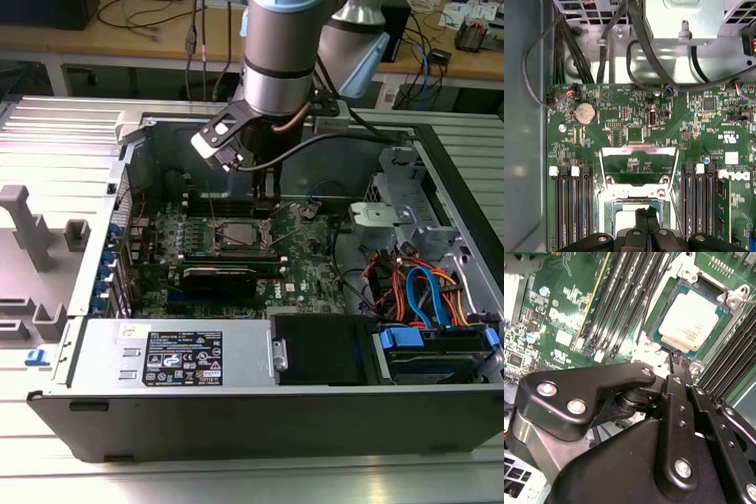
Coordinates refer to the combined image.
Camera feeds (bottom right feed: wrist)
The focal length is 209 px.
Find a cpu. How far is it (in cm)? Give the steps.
Location: (692, 323)
Opposite edges: (673, 346), (703, 298)
Size in pixels = √((703 - 673)² + (346 - 298)²) = 57 px
Actual size ≈ 4.9 cm
Depth = focal length × actual size / size in pixels = 209 × 4.9 / 57 = 18.0 cm
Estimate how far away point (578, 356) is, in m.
0.205
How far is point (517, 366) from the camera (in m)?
0.209
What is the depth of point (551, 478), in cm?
6.3
